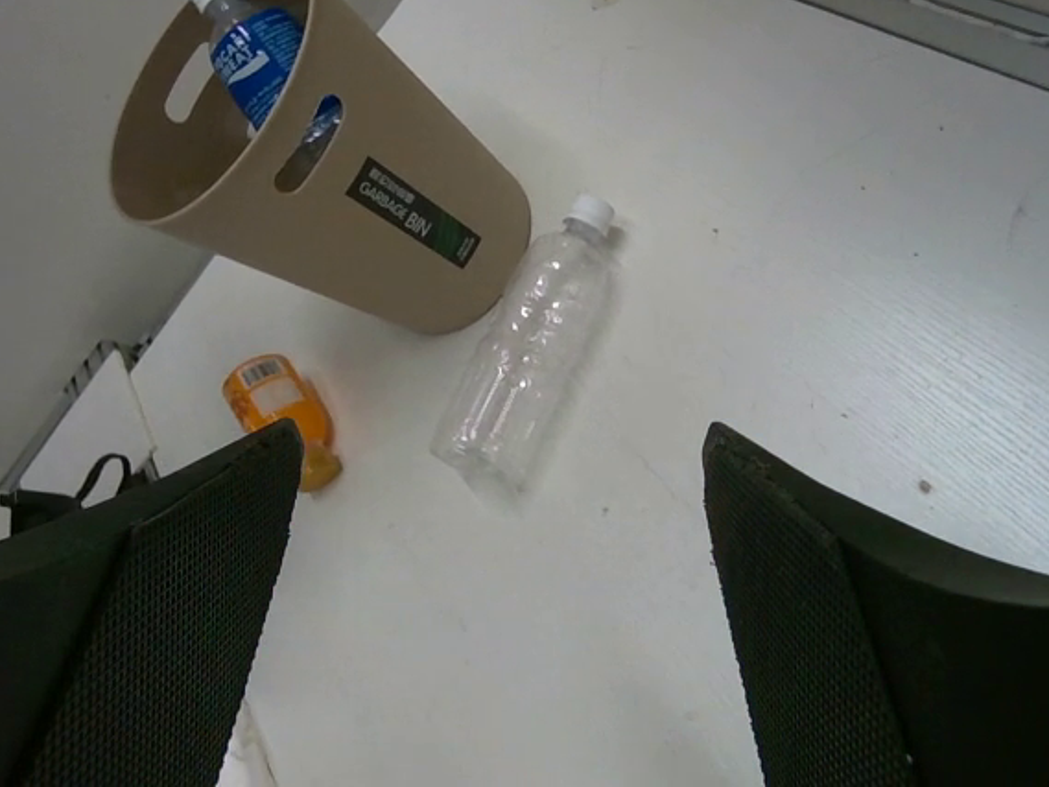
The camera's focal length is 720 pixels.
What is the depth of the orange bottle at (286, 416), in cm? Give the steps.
True size ≈ 13.0 cm
Opposite edges: (240, 366), (339, 473)
Size in the image = √((339 − 240)² + (473 − 366)²) = 146 px
Depth = focal length × true size ÷ size in the image = 720 × 13.0 ÷ 146 = 64.1 cm
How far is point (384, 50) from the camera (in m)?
0.435
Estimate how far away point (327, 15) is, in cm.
39.0
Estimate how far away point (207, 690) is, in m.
0.107
